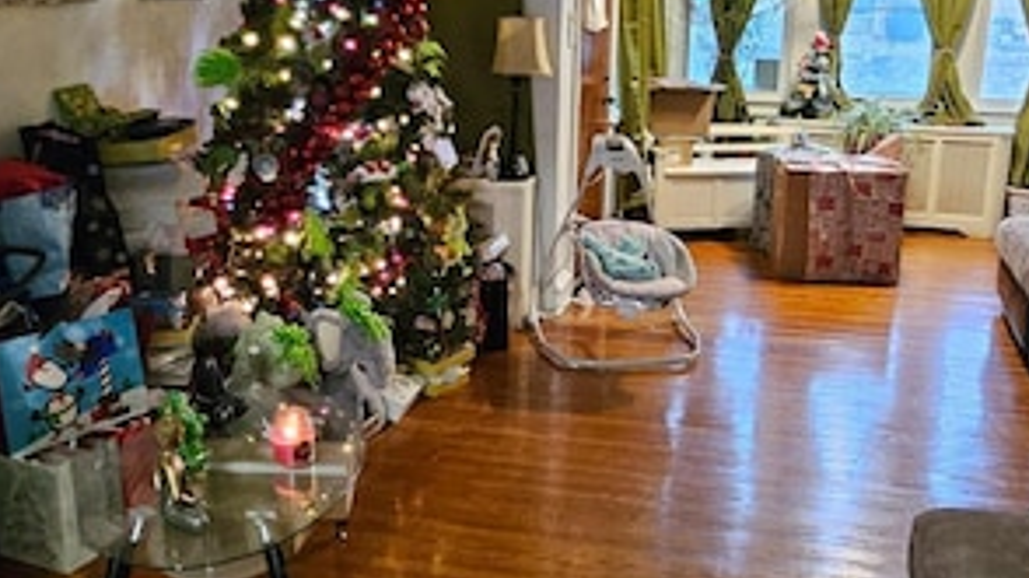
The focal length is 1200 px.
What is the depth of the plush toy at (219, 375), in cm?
322.5
